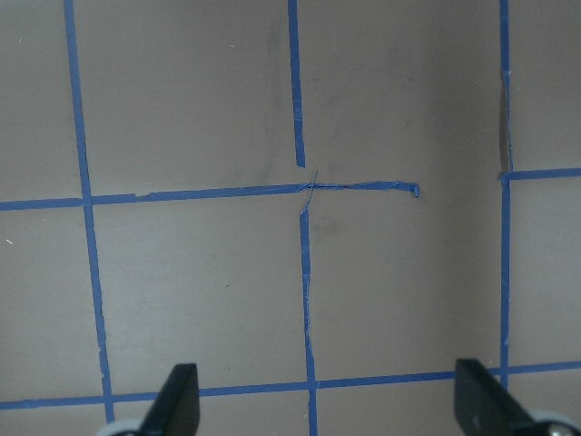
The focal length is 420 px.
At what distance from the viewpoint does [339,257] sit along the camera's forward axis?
0.496 m

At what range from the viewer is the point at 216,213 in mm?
486

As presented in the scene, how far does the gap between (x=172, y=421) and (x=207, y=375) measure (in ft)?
1.376

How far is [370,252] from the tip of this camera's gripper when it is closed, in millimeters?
347

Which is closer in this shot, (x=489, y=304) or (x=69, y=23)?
(x=69, y=23)

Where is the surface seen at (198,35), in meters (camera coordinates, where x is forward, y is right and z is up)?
(0.463, -0.103, 0.202)

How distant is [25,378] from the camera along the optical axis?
50.1 cm

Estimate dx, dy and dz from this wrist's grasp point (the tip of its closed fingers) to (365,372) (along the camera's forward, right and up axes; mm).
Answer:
(353, 78, -129)

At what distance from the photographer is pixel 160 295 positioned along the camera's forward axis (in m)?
0.495

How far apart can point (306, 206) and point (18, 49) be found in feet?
1.185

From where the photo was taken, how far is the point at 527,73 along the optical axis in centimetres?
47.8

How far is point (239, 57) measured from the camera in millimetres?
467

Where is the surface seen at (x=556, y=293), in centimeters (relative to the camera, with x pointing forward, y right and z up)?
(51.0, 32.1, -9.0)

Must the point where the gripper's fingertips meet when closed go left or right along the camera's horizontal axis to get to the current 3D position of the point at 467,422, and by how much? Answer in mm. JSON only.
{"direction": "right", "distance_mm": 44}

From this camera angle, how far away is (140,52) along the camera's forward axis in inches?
18.23

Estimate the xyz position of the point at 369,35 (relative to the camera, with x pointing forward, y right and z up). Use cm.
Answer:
(46.8, 8.7, 20.4)

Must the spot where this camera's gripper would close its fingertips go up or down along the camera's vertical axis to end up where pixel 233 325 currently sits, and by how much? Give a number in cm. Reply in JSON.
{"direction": "down", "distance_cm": 6.9}

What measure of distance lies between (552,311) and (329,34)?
422 millimetres

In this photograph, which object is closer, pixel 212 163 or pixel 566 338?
pixel 212 163

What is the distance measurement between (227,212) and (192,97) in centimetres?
13.4

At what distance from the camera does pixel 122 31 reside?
460mm

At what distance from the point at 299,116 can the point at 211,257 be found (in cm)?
19.1

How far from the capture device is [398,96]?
0.477m

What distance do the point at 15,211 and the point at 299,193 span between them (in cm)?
32.4
